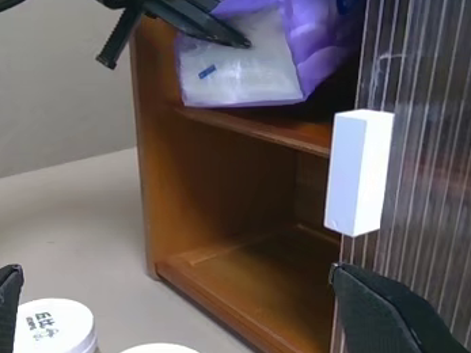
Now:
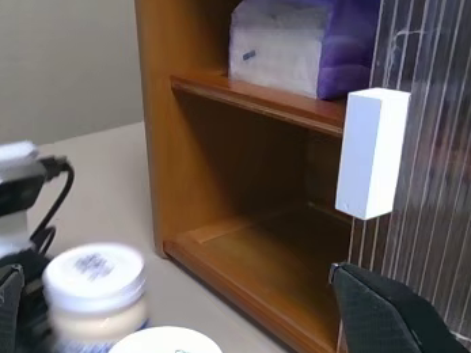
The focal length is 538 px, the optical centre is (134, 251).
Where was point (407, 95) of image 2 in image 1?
[391, 116]
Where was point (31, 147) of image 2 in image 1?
moved
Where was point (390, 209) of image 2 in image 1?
[377, 227]
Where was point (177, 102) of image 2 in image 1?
[168, 125]
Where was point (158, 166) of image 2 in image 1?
[150, 188]
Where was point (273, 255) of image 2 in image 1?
[264, 276]
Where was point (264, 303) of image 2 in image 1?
[255, 323]
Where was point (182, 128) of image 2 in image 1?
[173, 151]
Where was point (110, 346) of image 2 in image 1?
out of view
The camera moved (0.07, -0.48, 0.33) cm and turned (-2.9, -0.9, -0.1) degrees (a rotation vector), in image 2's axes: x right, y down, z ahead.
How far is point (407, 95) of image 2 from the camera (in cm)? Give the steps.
Same point in image 1: (391, 116)
Lens distortion: small
Without the rotation = (391, 116) rotated by (2.9, 0.9, 0.1) degrees = (405, 86)
Disparity in y = 86 - 95 = -9 px, too small to triangulate
Estimated depth ≈ 23.0 cm
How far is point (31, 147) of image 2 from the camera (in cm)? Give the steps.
Same point in image 1: it moved, so can't triangulate
Estimated depth ≈ 34.2 cm
